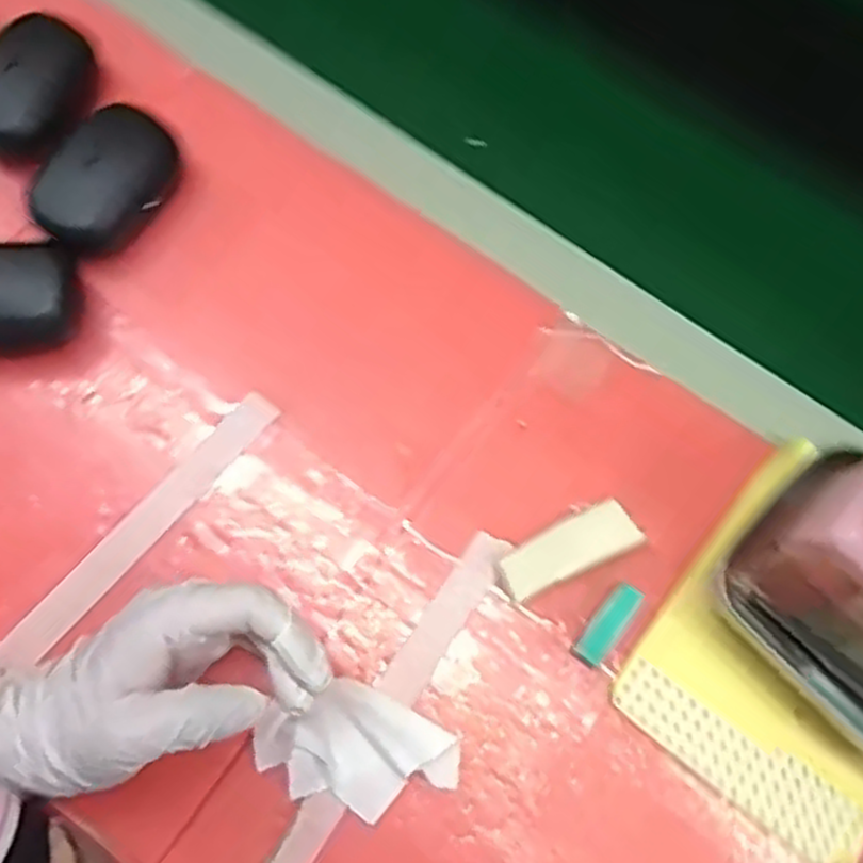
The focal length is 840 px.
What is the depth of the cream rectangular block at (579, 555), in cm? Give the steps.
Opposite edges: (499, 582), (630, 517)
Actual size ≈ 7.0 cm
Apparent size = √((630 - 499)² + (582 - 517)²) = 146 px
Depth = focal length × actual size / apparent size = 840 × 7.0 / 146 = 40.3 cm
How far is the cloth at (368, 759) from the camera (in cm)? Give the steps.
Opposite edges: (256, 722), (456, 786)
Actual size ≈ 9.4 cm
Apparent size = √((456 - 256)² + (786 - 722)²) = 210 px
Depth = focal length × actual size / apparent size = 840 × 9.4 / 210 = 37.6 cm
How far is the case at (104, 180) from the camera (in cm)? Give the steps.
Opposite edges: (158, 121), (55, 239)
Actual size ≈ 8.3 cm
Apparent size = √((158 - 55)² + (239 - 121)²) = 157 px
Depth = focal length × actual size / apparent size = 840 × 8.3 / 157 = 44.4 cm
